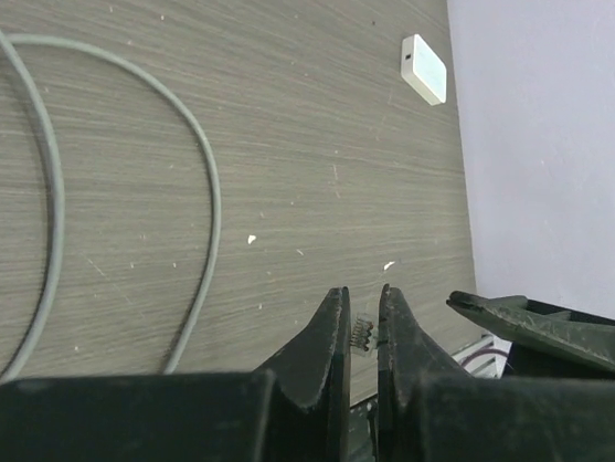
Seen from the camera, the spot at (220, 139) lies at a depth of 17.2 inches.
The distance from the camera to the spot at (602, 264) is 28.1 inches.
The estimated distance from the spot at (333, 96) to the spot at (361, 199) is 5.0 inches.
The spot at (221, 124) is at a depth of 17.2 inches.
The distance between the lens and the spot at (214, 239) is 16.4 inches.
